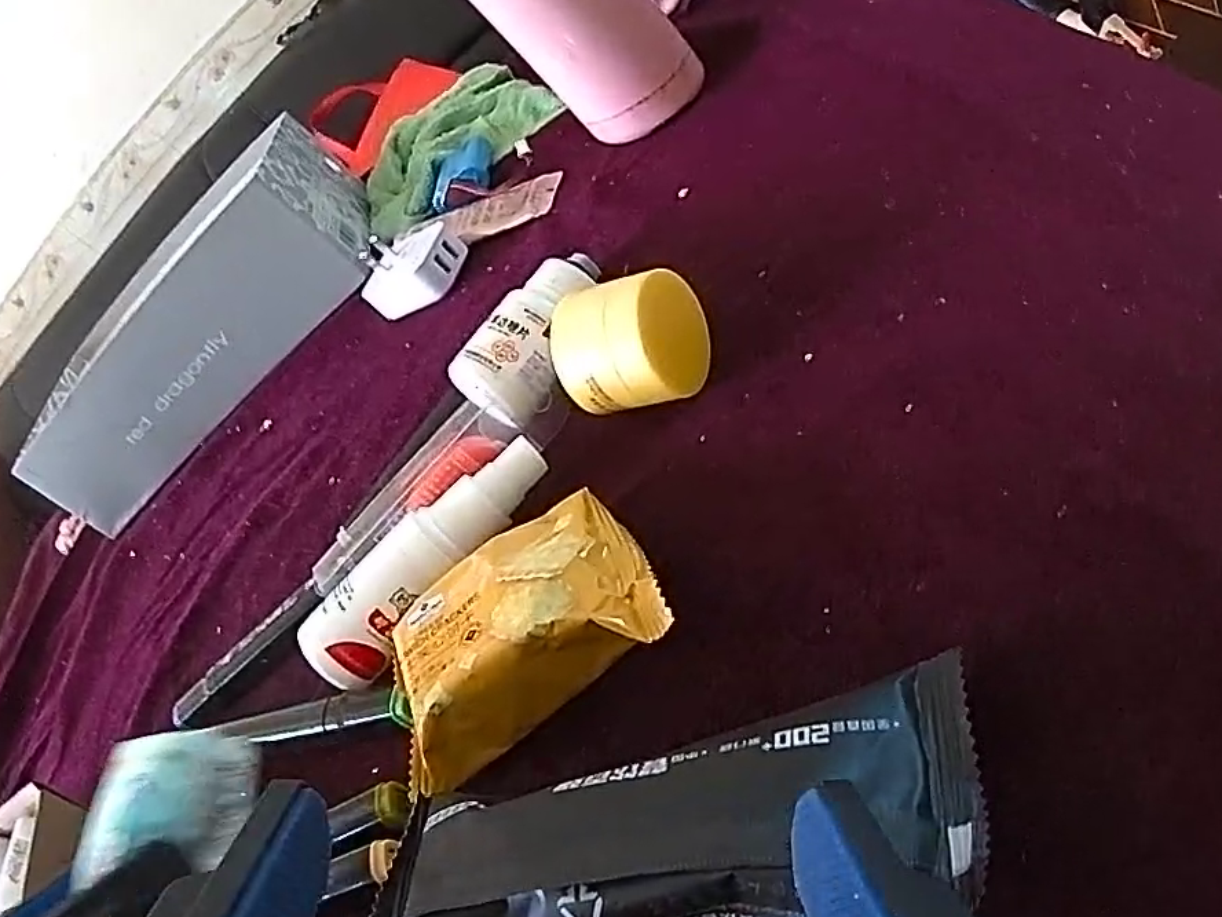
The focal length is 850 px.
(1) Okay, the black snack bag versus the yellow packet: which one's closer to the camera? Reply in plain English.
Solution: Should be the black snack bag.
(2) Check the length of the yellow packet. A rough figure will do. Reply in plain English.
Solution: Maybe 7 centimeters.
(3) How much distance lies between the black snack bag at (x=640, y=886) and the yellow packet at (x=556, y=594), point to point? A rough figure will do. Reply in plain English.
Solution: Roughly 8 centimeters in a straight line.
